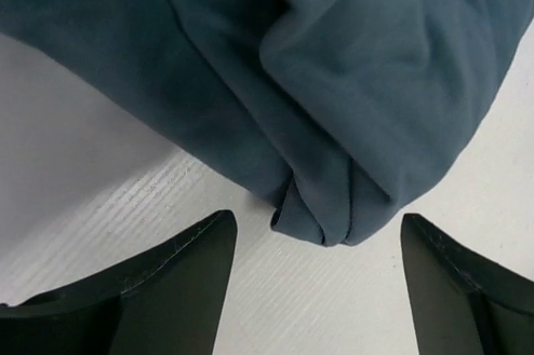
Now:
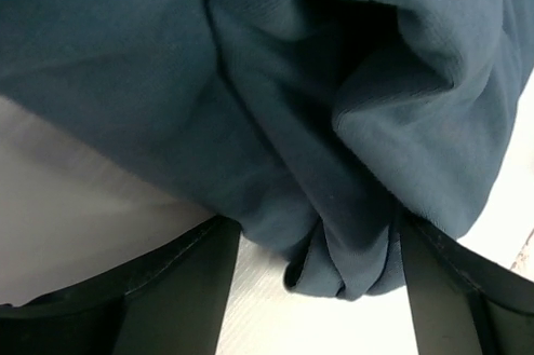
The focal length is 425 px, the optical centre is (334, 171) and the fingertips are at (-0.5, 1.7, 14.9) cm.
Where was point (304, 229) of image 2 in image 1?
[280, 175]
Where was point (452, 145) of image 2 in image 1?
[400, 98]
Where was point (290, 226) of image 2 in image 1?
[267, 171]
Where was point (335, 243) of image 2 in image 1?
[300, 183]
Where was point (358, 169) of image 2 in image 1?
[298, 109]
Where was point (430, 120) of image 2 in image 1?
[372, 73]
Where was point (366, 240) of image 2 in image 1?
[326, 180]
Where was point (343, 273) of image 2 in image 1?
[317, 217]
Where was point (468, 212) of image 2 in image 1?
[432, 164]
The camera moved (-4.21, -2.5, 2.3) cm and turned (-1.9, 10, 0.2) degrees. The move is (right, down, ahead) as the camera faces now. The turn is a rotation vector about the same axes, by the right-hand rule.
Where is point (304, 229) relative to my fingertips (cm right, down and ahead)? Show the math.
Match in image 1: (280, 175)
Lens distortion: small
Corrected for the turn = (280, 175) rotated by (1.9, -10, -0.2) degrees = (202, 161)
Disparity in x = 202 - 304 = -102 px
Pixels from centre = 202 - 334 = -132 px
Depth = (focal length * move right - pixels from centre * move ahead) / disparity = (425 * (-4.21) - (-132) * 2.3) / (-102) = (-1789.25 - (-303.6)) / (-102) = -1485.65 / (-102) = 14.6 cm
Right of the camera = (x - centre x) * depth / focal length = (304 - 334) * 14.6 / 425 = -1.0 cm
Down from the camera = (y - centre y) * depth / focal length = (229 - 171) * 14.6 / 425 = 2.0 cm
Offset = (right, down, depth) - fingertips = (-1.0, 2.0, 14.6) - (-0.5, 1.7, 14.9) = (-0.5, 0.3, -0.3) cm
Between the fingers? yes
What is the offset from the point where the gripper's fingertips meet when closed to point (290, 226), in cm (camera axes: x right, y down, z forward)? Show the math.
Match in image 1: (267, 171)
Lens distortion: small
Corrected for the turn = (267, 171) rotated by (1.9, -10, -0.2) degrees = (188, 157)
Disparity in x = 188 - 290 = -102 px
Pixels from centre = 188 - 334 = -146 px
Depth = (focal length * move right - pixels from centre * move ahead) / disparity = (425 * (-4.21) - (-146) * 2.3) / (-102) = (-1789.25 - (-335.8)) / (-102) = -1453.45 / (-102) = 14.2 cm
Right of the camera = (x - centre x) * depth / focal length = (290 - 334) * 14.2 / 425 = -1.5 cm
Down from the camera = (y - centre y) * depth / focal length = (226 - 171) * 14.2 / 425 = 1.8 cm
Offset = (right, down, depth) - fingertips = (-1.5, 1.8, 14.2) - (-0.5, 1.7, 14.9) = (-1.0, 0.1, -0.7) cm
Between the fingers? yes
